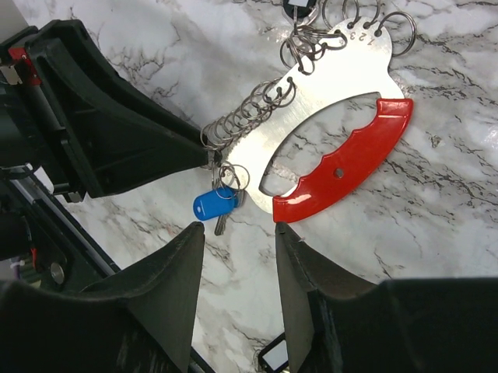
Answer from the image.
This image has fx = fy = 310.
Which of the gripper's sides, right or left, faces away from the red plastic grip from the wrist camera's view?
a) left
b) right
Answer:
a) left
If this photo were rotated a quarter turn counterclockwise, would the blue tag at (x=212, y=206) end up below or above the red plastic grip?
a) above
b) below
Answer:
b) below
